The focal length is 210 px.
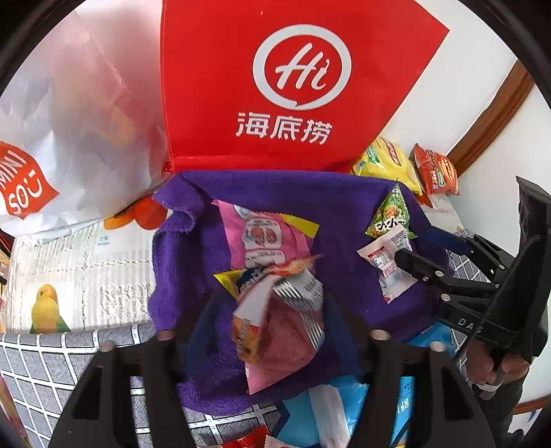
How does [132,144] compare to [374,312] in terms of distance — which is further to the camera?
[374,312]

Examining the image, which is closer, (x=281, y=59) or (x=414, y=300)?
(x=281, y=59)

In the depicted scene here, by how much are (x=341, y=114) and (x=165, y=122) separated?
164 mm

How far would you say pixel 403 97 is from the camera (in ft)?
0.485

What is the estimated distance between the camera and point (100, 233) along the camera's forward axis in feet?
0.582

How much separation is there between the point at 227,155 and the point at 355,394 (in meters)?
0.236

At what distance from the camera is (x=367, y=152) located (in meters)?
0.275

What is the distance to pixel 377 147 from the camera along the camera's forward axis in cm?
29.2

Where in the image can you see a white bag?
[68,131]

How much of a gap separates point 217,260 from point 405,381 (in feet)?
0.651

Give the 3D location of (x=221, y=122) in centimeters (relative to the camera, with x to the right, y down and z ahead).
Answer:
(-4.4, -10.4, 16.5)

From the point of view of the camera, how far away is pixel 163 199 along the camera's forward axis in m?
0.174

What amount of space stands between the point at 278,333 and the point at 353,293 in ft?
0.408

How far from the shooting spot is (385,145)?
30.8 cm

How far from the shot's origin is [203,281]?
0.577 ft

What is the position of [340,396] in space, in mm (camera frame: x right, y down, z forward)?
(47, 106, 109)

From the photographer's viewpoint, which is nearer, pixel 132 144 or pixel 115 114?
pixel 115 114

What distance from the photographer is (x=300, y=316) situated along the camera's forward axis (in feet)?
0.371
